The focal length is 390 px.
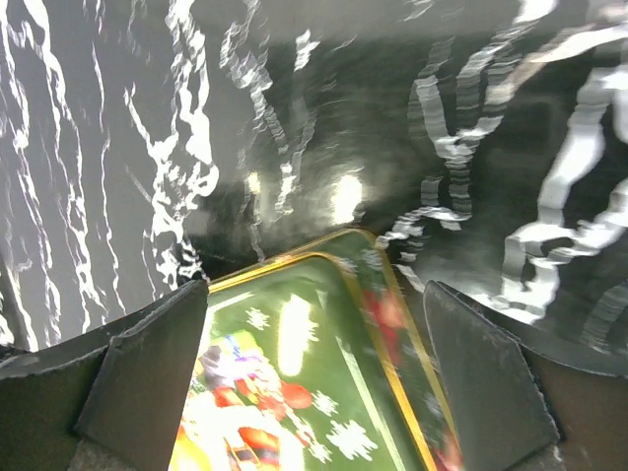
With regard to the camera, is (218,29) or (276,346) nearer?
(276,346)

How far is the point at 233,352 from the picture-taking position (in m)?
0.172

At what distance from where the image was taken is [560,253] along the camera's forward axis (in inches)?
6.39

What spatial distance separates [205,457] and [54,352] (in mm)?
151

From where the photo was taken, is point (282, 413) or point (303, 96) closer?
point (282, 413)

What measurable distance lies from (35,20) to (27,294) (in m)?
0.250

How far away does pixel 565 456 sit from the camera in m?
0.067

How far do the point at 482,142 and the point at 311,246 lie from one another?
0.292 feet

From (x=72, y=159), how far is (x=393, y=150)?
0.819 ft

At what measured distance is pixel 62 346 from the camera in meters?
0.087

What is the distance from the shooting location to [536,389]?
0.072 m

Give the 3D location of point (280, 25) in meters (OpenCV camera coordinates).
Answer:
(-0.017, -0.106, 0.194)

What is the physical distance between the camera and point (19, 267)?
37.3 centimetres

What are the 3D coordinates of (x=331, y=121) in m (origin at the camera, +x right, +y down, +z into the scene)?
(0.009, -0.057, 0.194)

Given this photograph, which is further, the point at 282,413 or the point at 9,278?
the point at 9,278

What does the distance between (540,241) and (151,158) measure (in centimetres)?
23.2

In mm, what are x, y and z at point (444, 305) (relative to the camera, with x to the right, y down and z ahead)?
(42, 23, 125)

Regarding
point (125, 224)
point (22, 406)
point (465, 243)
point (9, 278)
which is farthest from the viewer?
point (9, 278)

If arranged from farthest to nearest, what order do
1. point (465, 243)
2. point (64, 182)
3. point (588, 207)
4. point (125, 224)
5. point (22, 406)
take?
point (64, 182) > point (125, 224) > point (465, 243) > point (588, 207) > point (22, 406)

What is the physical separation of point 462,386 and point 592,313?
0.094 m

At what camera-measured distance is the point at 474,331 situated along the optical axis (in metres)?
0.100

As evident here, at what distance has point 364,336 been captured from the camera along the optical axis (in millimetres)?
149

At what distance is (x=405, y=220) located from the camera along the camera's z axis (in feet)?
0.622
